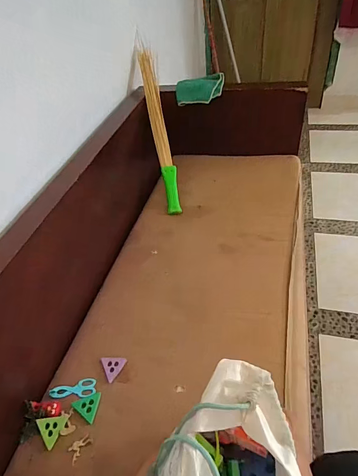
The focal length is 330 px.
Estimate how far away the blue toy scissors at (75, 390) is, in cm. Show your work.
Opposite edges: (48, 396), (96, 382)
Actual size across the line of sight ≈ 9.8 cm
Size in pixels = √((96 - 48)² + (396 - 382)²) = 50 px
Depth = focal length × actual size / size in pixels = 330 × 9.8 / 50 = 64.7 cm
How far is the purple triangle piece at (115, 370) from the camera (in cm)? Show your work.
Opposite edges: (100, 361), (126, 361)
Actual size across the line of sight ≈ 5.4 cm
Size in pixels = 126 - 100 = 26 px
Depth = focal length × actual size / size in pixels = 330 × 5.4 / 26 = 68.5 cm
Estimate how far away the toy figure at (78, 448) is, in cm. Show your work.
Opposite edges: (92, 439), (71, 463)
Actual size across the line of sight ≈ 5.5 cm
Size in pixels = √((92 - 71)² + (463 - 439)²) = 32 px
Depth = focal length × actual size / size in pixels = 330 × 5.5 / 32 = 56.7 cm
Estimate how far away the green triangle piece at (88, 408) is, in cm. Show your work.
Opposite edges: (91, 394), (91, 424)
Actual size across the line of sight ≈ 5.8 cm
Size in pixels = 424 - 394 = 30 px
Depth = focal length × actual size / size in pixels = 330 × 5.8 / 30 = 63.8 cm
